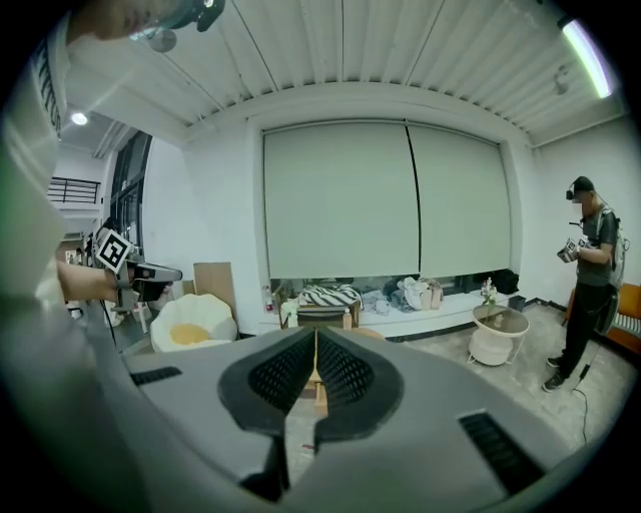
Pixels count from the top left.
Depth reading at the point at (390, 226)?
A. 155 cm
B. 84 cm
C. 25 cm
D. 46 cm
A

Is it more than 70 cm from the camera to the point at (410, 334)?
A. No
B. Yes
B

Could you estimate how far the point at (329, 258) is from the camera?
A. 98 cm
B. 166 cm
B

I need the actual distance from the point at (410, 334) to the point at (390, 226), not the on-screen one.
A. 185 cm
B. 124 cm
B

